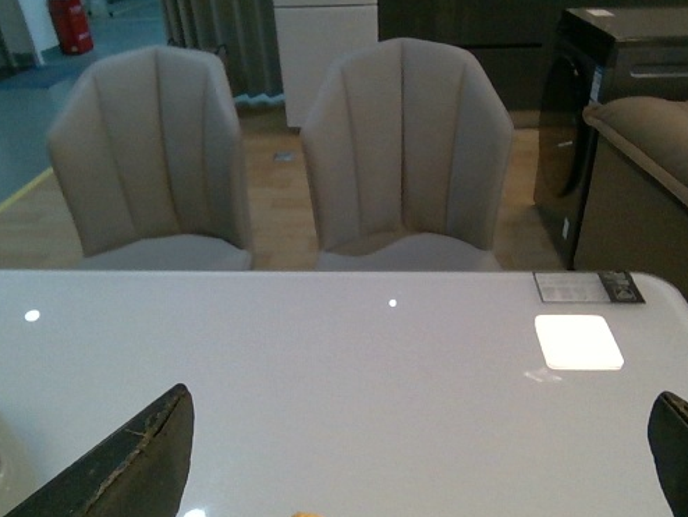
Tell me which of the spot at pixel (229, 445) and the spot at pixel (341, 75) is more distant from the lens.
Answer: Probably the spot at pixel (341, 75).
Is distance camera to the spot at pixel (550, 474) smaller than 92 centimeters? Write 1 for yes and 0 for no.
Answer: 1
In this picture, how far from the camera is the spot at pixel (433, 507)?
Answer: Looks like 47.3 centimeters.
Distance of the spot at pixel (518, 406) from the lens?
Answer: Roughly 57.7 centimeters.
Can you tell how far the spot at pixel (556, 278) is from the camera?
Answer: About 78.1 centimeters from the camera.
